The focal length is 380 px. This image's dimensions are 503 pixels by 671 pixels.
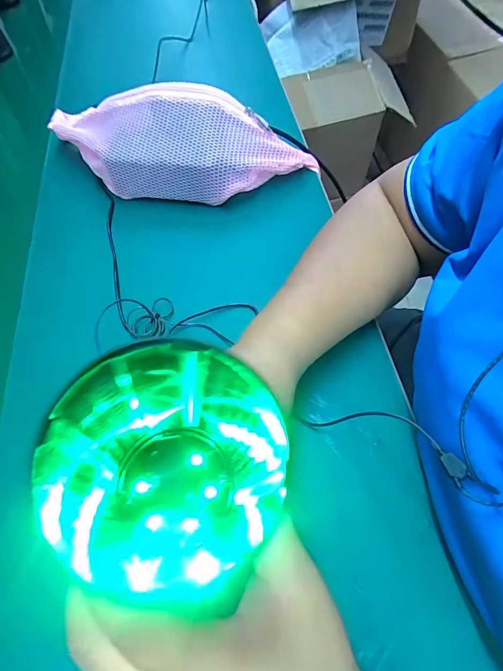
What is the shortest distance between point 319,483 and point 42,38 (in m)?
1.13

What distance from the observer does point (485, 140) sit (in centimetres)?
23.5

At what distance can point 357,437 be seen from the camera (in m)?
0.30

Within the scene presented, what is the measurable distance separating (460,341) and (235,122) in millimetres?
343

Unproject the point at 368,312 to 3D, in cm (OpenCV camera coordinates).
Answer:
(9.8, -2.0, 32.1)

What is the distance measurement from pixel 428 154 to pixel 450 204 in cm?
5.2

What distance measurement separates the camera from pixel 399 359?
0.44 m

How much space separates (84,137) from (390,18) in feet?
3.14

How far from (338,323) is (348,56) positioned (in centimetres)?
86.2

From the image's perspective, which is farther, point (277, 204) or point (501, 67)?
point (501, 67)

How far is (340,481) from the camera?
29.4 centimetres

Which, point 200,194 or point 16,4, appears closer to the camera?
point 200,194

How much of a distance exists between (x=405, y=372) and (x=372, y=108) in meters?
0.69

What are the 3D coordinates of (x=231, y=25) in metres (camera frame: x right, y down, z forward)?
(-0.039, -0.600, 0.738)

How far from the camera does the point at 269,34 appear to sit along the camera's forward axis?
944 millimetres

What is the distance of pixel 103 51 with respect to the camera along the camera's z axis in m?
1.00

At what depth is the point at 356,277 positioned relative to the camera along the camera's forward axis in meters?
0.30

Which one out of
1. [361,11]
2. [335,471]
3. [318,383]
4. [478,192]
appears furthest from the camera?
[361,11]

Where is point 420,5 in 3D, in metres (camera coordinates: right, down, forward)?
(0.414, -0.806, 0.932)

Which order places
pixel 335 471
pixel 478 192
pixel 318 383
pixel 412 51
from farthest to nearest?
pixel 412 51 > pixel 318 383 > pixel 335 471 > pixel 478 192

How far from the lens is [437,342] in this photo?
239 millimetres

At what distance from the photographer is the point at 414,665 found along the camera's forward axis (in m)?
0.24

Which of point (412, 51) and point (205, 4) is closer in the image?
point (205, 4)
